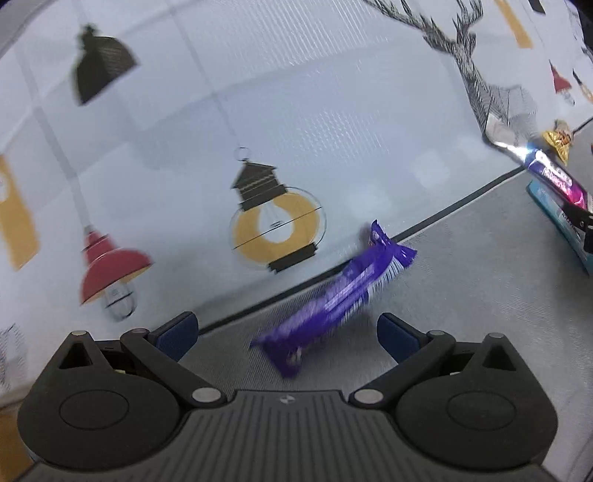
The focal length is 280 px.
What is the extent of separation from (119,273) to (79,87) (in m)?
0.15

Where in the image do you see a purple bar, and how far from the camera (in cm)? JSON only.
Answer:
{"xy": [335, 302], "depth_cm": 14.9}

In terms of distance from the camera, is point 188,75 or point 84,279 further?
point 84,279

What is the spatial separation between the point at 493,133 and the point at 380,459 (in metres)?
0.27

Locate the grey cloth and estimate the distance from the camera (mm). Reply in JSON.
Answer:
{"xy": [463, 289], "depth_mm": 159}

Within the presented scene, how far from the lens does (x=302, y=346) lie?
5.70 inches

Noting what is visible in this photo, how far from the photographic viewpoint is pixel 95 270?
7.06 inches

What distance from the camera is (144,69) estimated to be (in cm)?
14.5

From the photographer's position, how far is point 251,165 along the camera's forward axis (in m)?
0.18

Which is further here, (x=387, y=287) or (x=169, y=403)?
(x=387, y=287)

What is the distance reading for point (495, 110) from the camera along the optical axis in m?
0.19

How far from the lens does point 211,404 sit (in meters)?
0.06

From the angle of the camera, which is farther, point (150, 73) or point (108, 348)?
point (150, 73)

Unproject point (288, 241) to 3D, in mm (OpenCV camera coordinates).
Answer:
(-1, -4, 182)

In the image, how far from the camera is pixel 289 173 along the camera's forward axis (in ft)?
0.61

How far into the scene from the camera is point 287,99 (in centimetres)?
17.4

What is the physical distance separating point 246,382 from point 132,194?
0.506ft

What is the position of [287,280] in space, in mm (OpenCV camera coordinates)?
(-1, 21, 177)

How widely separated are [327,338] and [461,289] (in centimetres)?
9.7
